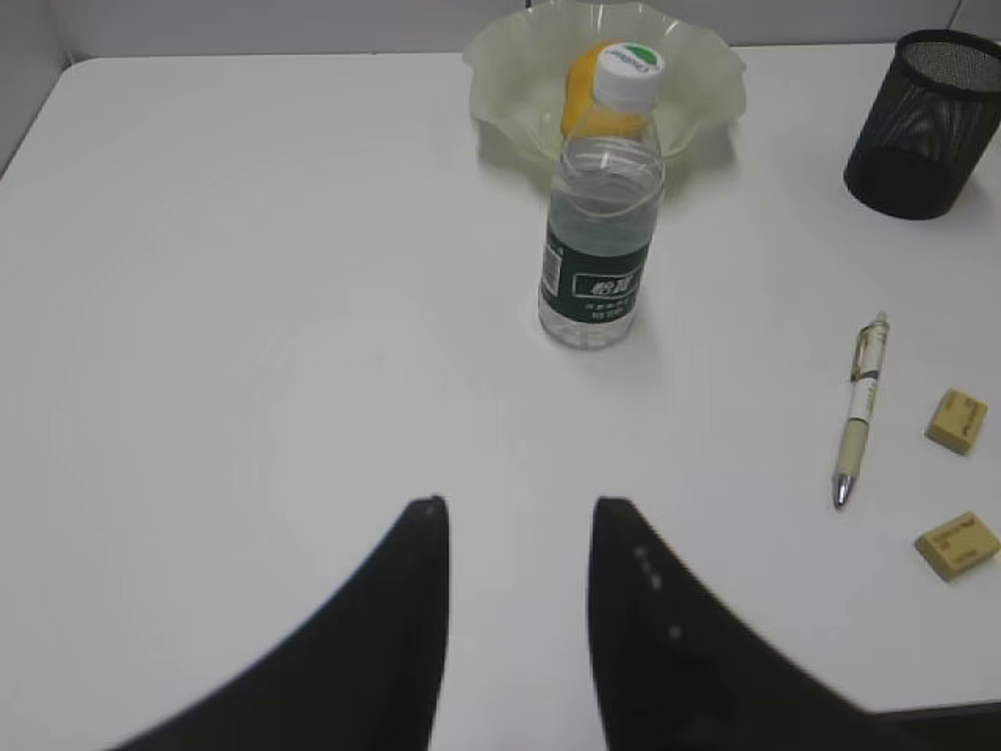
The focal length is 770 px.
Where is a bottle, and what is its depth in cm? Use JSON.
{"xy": [606, 194], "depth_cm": 37.2}
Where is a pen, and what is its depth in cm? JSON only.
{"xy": [870, 344], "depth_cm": 44.7}
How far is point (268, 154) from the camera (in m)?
0.575
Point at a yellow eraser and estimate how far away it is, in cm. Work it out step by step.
Location: (961, 543)
Opposite edges: (927, 562), (988, 529)
Size in the image = √((988 - 927)² + (562 - 529)²) = 69 px
Real size ≈ 3.3 cm
Distance from the camera = focal length × real size / size in the image = 770 × 3.3 / 69 = 36.8 cm
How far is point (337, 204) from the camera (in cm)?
53.8
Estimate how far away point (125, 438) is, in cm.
40.4
